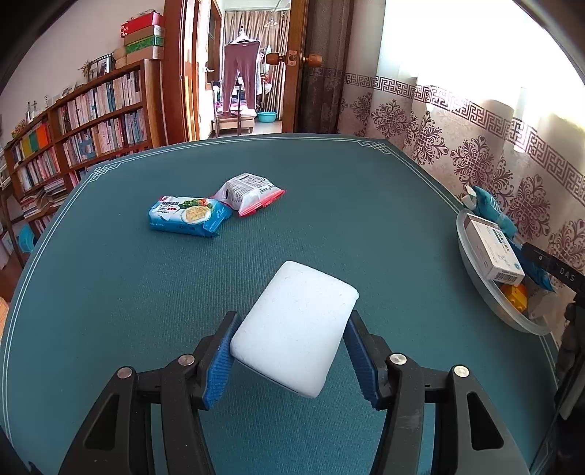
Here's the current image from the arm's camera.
Q1. Which one is more in the foreground, point column 317, row 302 or the open wooden door? It may not be in the frame, in which case answer "none".
A1. point column 317, row 302

Q2. In this picture, how far from the camera is point column 328, row 73? (Unit: mm) Digits only.
A2. 723

Q3. Point to a white rectangular foam sponge block, then give the depth in mm. It may not be in the frame, in which case answer "none".
A3. column 295, row 327, 98 mm

Q4. How far from the camera would you say point column 193, row 430 is? (Unit: mm) Digits only.
A4. 44

Q5. Any teal cloth-covered worktop in view? Return a boolean.
A5. True

